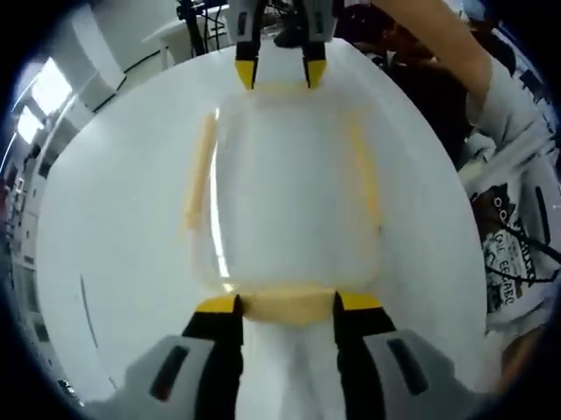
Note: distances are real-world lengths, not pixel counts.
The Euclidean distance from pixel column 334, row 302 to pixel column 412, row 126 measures 233 mm.
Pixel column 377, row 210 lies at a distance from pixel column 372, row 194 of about 15 mm.
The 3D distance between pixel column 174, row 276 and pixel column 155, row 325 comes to 64 mm.
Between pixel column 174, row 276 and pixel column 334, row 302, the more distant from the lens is pixel column 174, row 276.
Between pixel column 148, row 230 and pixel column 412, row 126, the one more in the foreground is pixel column 148, row 230.
